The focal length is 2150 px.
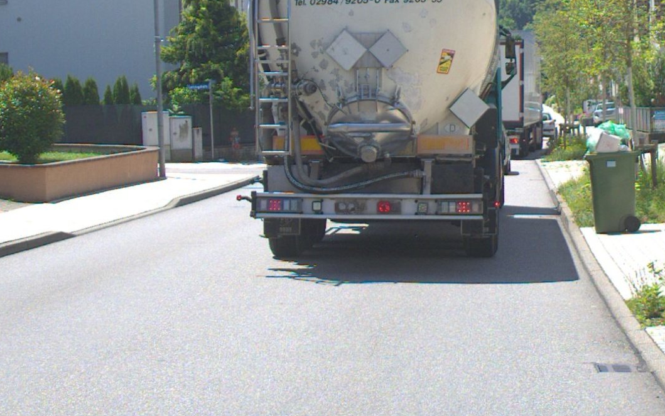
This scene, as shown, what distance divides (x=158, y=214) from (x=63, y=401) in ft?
70.9

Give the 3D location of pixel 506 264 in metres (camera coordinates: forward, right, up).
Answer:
(22.97, 1.86, -0.60)

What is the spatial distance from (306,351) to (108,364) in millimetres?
1436

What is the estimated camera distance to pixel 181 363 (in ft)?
45.5

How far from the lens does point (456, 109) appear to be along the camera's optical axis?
2130 cm

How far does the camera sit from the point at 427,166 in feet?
70.7

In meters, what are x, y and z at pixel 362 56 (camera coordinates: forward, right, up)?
(20.80, 0.29, 1.45)

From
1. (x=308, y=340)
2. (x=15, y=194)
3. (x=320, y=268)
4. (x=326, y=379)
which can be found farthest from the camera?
(x=15, y=194)

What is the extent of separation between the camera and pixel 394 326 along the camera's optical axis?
16240 mm

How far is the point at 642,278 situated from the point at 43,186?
18.2 metres

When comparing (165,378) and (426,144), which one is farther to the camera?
(426,144)

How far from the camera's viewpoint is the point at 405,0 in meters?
20.8

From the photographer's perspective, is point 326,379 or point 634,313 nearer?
point 326,379

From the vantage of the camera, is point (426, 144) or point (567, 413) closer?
point (567, 413)

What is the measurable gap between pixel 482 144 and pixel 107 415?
1050 centimetres

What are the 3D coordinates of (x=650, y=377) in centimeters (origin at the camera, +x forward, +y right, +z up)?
(1298, 192, -101)

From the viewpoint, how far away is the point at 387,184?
68.9 feet

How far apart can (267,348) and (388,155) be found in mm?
6445

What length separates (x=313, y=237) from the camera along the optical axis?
75.7 feet

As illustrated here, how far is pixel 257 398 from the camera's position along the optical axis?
1199 centimetres

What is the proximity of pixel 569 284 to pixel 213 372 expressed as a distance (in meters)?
7.42

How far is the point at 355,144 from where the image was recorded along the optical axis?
2150cm

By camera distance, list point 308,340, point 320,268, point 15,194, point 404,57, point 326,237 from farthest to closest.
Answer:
point 15,194 > point 326,237 > point 320,268 > point 404,57 > point 308,340
